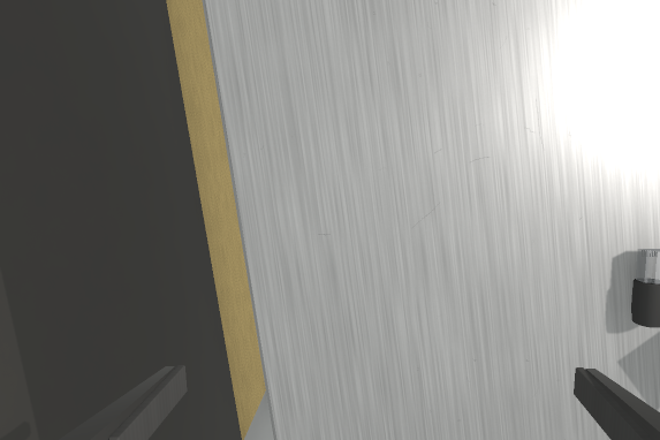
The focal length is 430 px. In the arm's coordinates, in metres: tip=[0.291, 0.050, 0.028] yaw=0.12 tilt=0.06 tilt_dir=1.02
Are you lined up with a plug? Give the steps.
Plug: at (651, 288)
Going straight down, the gripper lands at: (371, 294)
Offset right in the image ≈ 0.127 m
Offset up in the image ≈ 0.005 m
Image right, in the arm's axes = (cos(yaw), sin(yaw)) = (cos(0.12), sin(0.12)) = (0.993, 0.120)
Image up, in the arm's axes = (-sin(yaw), cos(yaw)) = (-0.120, 0.993)
Move = offset right × image right + offset up × image up = 0.127 × (0.993, 0.120) + 0.005 × (-0.120, 0.993) = (0.126, 0.020) m
Goal = tip + move = (0.291, 0.050) + (0.126, 0.020) = (0.417, 0.070) m
Distance to move = √(0.126² + 0.020²) = 0.128 m
Lined up (within 0.02 m)? 0.128 ≥ 0.02, so no
